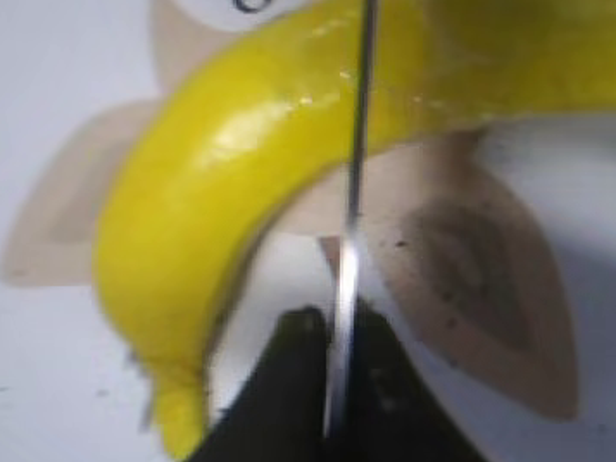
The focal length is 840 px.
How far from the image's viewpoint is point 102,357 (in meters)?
0.21

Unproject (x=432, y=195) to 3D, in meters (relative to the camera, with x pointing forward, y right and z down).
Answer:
(0.190, 0.028, -0.008)

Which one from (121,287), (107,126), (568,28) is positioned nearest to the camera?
(568,28)

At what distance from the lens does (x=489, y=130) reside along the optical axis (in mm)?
186

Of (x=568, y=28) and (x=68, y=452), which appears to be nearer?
(x=568, y=28)

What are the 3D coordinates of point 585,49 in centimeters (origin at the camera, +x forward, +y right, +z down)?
(15.2, 5.1, -3.3)

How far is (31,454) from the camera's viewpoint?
0.21 metres

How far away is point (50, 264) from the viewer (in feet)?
0.68

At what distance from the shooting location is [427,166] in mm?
189

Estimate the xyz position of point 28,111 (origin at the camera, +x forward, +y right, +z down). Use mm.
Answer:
(203, -67, -29)

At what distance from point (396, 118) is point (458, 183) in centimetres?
3.6

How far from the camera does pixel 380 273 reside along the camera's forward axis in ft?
0.63

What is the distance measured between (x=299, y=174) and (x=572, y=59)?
5.5 cm

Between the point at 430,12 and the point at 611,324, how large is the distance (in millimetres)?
82

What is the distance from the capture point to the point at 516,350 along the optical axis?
0.625 ft

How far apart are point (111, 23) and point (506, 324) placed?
114 millimetres

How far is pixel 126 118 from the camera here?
19.9 cm

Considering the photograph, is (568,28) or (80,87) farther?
(80,87)

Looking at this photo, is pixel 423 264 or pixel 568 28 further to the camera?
pixel 423 264

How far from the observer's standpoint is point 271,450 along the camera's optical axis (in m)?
0.08

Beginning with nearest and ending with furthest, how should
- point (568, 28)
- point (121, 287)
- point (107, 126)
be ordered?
point (568, 28) < point (121, 287) < point (107, 126)

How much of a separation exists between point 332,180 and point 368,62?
0.04m

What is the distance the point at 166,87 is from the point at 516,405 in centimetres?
10.7
